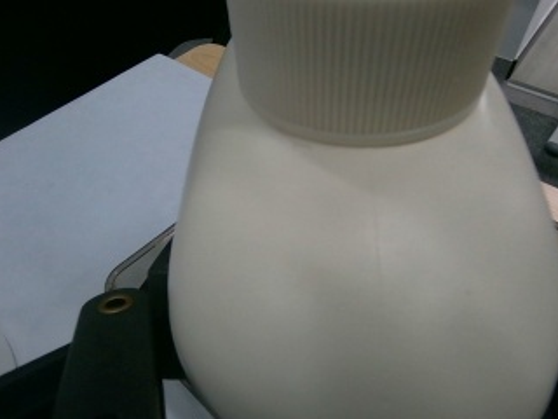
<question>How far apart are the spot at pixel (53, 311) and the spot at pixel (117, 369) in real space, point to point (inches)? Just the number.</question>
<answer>8.4</answer>
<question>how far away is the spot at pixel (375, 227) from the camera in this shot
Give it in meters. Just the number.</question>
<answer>0.061</answer>
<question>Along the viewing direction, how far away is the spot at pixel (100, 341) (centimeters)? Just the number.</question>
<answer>7.1</answer>
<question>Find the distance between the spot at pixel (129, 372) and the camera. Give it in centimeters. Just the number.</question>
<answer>6.3</answer>
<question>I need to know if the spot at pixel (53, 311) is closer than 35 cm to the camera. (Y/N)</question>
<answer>Y.</answer>
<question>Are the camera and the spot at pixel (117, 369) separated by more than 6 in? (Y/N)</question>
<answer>N.</answer>
